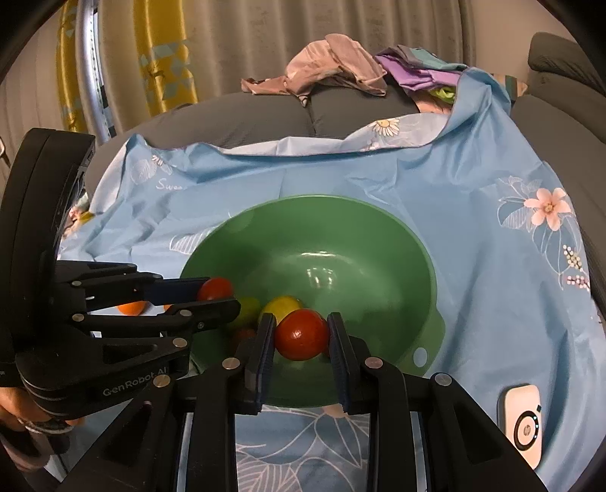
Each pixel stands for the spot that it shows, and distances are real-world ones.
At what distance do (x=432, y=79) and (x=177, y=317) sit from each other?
0.614m

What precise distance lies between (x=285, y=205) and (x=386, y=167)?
25.2 centimetres

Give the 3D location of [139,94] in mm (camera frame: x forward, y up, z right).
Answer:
(662, 747, -735)

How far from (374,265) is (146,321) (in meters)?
0.213

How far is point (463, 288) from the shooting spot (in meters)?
0.226

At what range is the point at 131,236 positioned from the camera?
1.106ft

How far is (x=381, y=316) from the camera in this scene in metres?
0.213

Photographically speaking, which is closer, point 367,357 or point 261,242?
point 367,357

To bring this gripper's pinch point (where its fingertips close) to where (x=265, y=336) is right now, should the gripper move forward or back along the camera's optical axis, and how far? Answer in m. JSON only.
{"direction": "back", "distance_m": 0.033}

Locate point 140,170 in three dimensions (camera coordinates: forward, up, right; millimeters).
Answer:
(483, 239, -431)

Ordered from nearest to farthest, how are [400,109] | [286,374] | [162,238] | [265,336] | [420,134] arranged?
[265,336] < [286,374] < [162,238] < [420,134] < [400,109]

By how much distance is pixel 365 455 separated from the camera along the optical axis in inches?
4.90

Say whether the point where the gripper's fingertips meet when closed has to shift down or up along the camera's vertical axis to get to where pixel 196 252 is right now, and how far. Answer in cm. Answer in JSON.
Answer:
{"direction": "up", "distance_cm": 4.3}

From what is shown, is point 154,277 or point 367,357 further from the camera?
point 154,277

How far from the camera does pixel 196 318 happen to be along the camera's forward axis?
0.123 metres

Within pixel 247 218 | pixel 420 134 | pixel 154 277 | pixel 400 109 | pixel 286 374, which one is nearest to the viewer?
pixel 154 277

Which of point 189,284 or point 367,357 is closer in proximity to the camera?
point 367,357

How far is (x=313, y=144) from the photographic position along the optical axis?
469 mm

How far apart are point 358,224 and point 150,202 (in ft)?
1.642

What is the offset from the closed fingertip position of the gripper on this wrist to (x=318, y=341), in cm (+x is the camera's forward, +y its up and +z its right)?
(-2.5, -0.2, 0.7)

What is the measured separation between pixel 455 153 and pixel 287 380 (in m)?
0.550

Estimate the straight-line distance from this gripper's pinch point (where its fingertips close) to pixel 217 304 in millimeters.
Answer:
56

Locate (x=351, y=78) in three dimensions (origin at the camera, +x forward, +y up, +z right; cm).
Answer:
(42.3, 43.2, 11.9)

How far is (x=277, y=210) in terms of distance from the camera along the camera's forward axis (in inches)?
9.80

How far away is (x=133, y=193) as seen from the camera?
1.546 ft

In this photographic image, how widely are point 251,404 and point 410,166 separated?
1.569 ft

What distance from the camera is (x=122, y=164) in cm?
47.0
